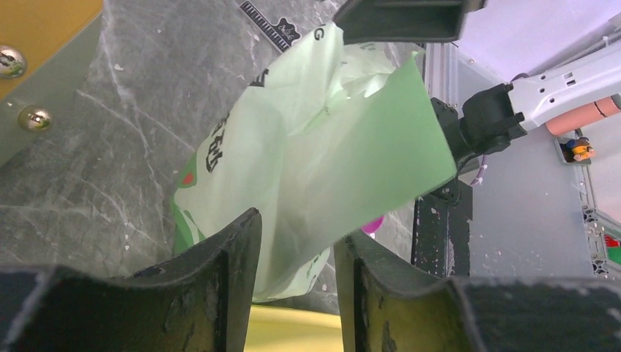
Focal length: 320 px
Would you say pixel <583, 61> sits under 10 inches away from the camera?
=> Nope.
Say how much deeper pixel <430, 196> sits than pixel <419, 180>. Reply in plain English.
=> Relative to pixel <419, 180>, pixel <430, 196> is further back by 16.7 inches.
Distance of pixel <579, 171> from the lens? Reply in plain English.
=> The camera is separated from pixel <579, 171> by 31.2 inches.
